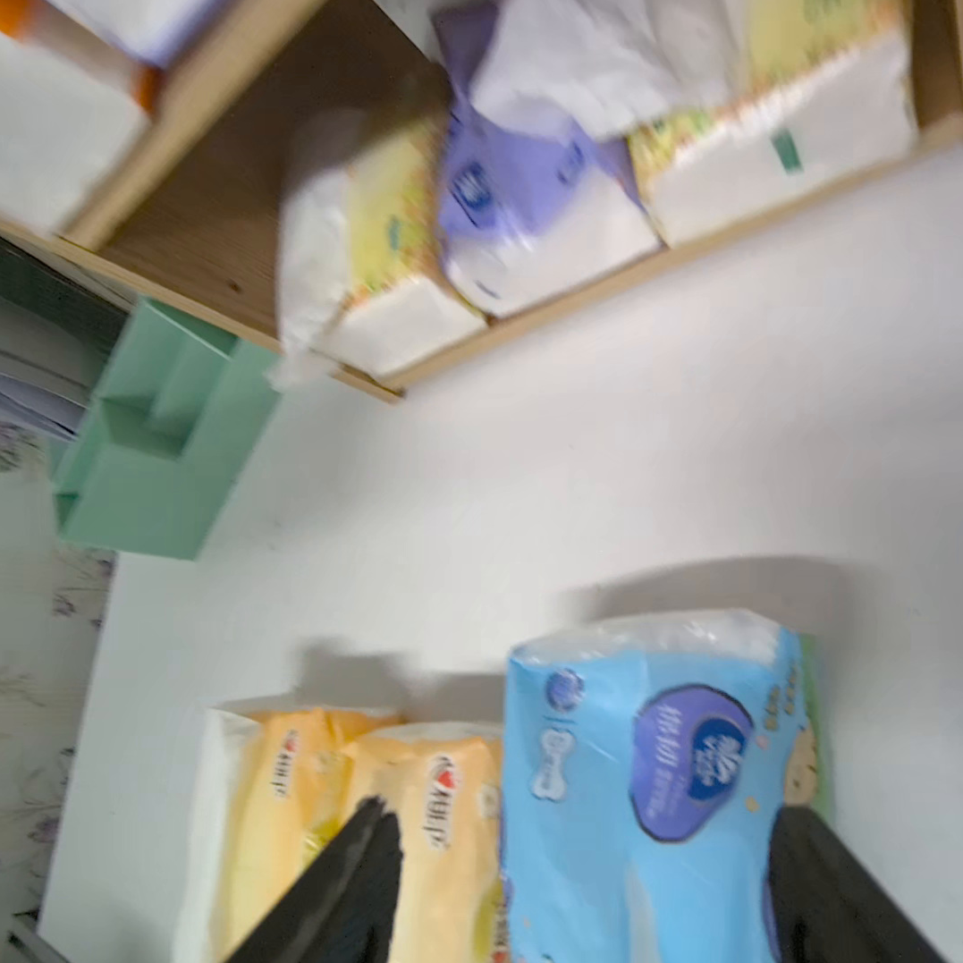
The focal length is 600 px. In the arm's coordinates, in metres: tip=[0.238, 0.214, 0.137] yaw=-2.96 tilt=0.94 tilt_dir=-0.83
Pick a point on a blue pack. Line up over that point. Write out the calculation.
Blue pack: pixel (657, 798)
Where the gripper would land: (573, 840)
Offset right in the image ≈ -0.034 m, after correcting for the viewing angle (in raw pixels, the point is right of the landing spot)
Offset up in the image ≈ -0.008 m, after correcting for the viewing angle (in raw pixels, the point is above the landing spot)
Image right, in the arm's axes = (cos(yaw), sin(yaw)) = (cos(-2.96), sin(-2.96)) = (-0.984, -0.181)
Image up, in the arm's axes = (-sin(yaw), cos(yaw)) = (0.181, -0.984)
Move = offset right * image right + offset up * image up = -0.034 * (-0.984, -0.181) + (-0.008) * (0.181, -0.984) = (0.032, 0.014) m
New position = tip + move = (0.238, 0.214) + (0.032, 0.014) = (0.270, 0.228) m
Distance to move = sqrt(0.032^2 + 0.014^2) = 0.035 m
Already lined up (within 0.02 m)? 0.035 >= 0.02, so no
